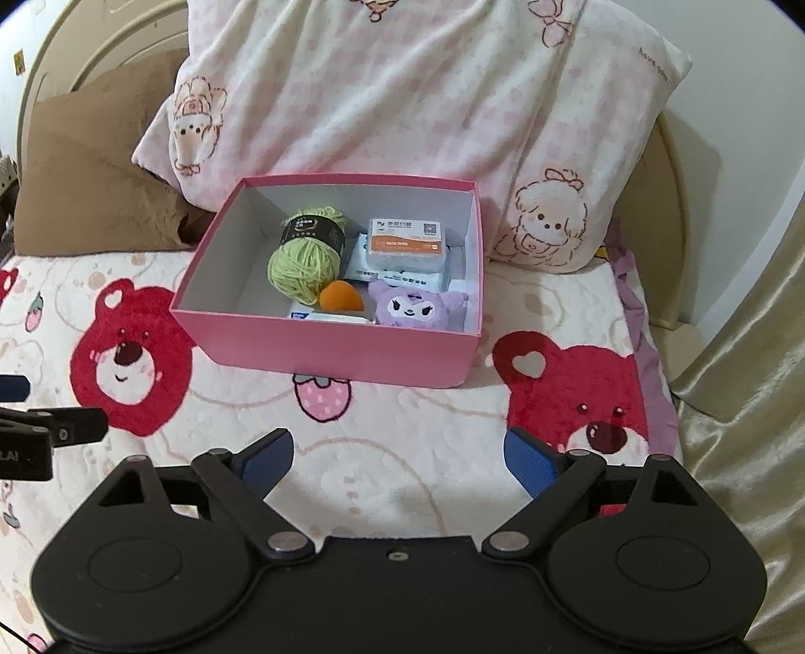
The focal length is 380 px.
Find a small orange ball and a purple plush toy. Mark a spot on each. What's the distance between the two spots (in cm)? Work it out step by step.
Small orange ball: at (341, 297), depth: about 38.4 cm
Purple plush toy: at (413, 307), depth: about 37.6 cm
Gap in the image plane: about 7.5 cm
Depth gap = 38.4 - 37.6 = 0.8 cm
Distance = sqrt(gap in the image plane^2 + depth gap^2) = sqrt(7.5^2 + 0.8^2) = 7.5 cm
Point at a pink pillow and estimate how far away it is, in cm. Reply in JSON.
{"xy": [402, 90], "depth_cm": 33.8}
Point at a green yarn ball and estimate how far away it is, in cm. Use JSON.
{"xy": [304, 262], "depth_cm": 37.0}
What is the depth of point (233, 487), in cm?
7.0
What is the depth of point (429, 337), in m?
0.283
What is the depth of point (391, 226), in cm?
41.0
